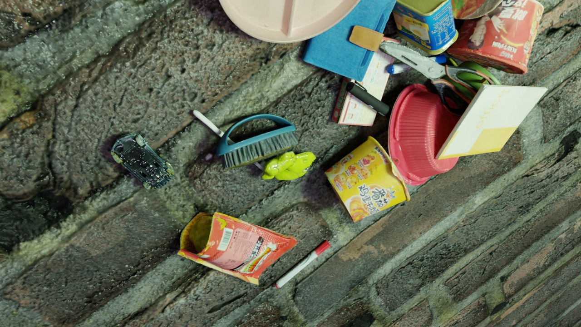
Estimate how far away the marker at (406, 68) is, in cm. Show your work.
Edge pixels: (386, 70), (446, 58)
Actual span across the line of sight ~ 10.8 cm
Span in pixels = sqrt((446 - 386)**2 + (70 - 58)**2) = 61 px
Focal length ~ 420 px
Depth = focal length * actual span / span in pixels = 420 * 10.8 / 61 = 74.4 cm
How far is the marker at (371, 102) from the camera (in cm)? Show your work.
Edge pixels: (347, 83), (390, 113)
Actual span across the line of sight ~ 9.0 cm
Span in pixels = sqrt((390 - 347)**2 + (113 - 83)**2) = 52 px
Depth = focal length * actual span / span in pixels = 420 * 9.0 / 52 = 72.7 cm
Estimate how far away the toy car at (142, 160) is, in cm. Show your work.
Edge pixels: (118, 138), (164, 184)
Actual span across the line of sight ~ 9.8 cm
Span in pixels = sqrt((164 - 118)**2 + (184 - 138)**2) = 65 px
Depth = focal length * actual span / span in pixels = 420 * 9.8 / 65 = 63.3 cm
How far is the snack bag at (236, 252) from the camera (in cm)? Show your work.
Edge pixels: (182, 230), (275, 261)
Actual span across the line of sight ~ 17.9 cm
Span in pixels = sqrt((275 - 182)**2 + (261 - 230)**2) = 98 px
Depth = focal length * actual span / span in pixels = 420 * 17.9 / 98 = 76.7 cm
